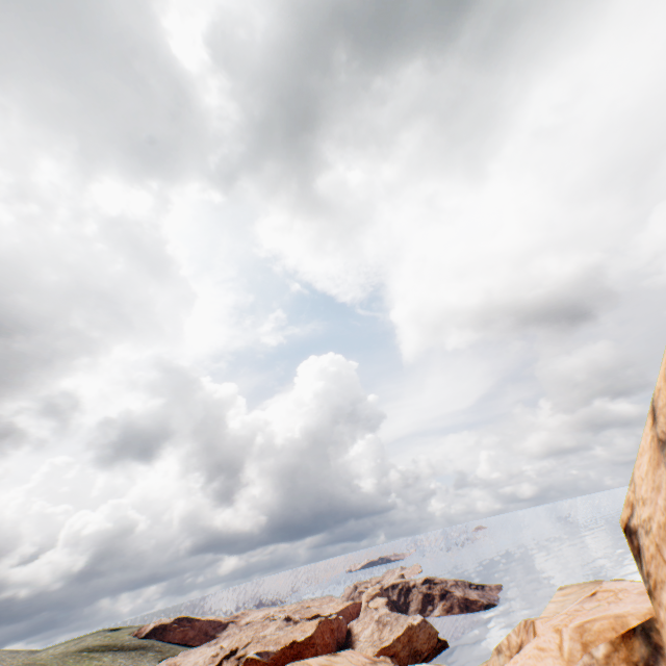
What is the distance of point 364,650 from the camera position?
245ft

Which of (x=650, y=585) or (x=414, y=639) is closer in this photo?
(x=650, y=585)

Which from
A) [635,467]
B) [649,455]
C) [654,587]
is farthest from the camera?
[635,467]

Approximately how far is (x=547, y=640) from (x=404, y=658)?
9013cm

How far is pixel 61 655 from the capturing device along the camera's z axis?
7738 centimetres

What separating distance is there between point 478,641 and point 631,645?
105555mm

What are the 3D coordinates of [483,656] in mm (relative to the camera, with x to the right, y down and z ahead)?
(32089, 68953, 71062)

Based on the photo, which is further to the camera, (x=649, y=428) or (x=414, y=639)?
(x=414, y=639)

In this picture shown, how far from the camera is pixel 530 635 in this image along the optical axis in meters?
10.3

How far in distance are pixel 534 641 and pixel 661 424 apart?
782 centimetres

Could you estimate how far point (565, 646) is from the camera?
7934mm

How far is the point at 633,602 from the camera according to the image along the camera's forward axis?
8.12m

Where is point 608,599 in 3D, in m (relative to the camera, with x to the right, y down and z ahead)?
(7.26, 7.04, 8.78)

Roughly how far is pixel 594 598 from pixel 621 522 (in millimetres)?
5723

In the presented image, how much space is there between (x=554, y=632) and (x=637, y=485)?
20.0ft

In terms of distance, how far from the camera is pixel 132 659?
7825cm

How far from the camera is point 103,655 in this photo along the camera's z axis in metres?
79.4

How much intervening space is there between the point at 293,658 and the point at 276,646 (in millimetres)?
4694

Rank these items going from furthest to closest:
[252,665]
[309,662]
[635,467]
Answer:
[252,665] > [309,662] > [635,467]

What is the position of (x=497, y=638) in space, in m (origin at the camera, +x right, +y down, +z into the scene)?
(38.42, 71.14, 77.56)

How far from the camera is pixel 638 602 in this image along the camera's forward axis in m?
8.02

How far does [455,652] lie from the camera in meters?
75.8
